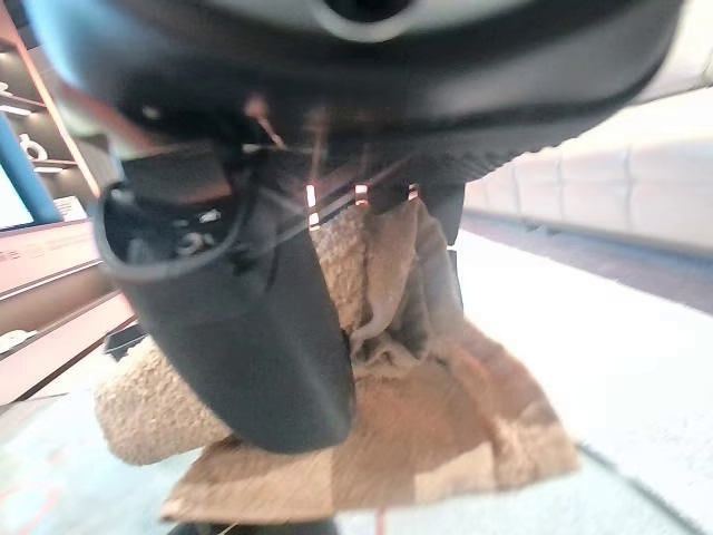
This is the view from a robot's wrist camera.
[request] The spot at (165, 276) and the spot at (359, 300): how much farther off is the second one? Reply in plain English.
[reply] The depth gap between the spot at (165, 276) and the farther spot at (359, 300) is 4.6 cm.
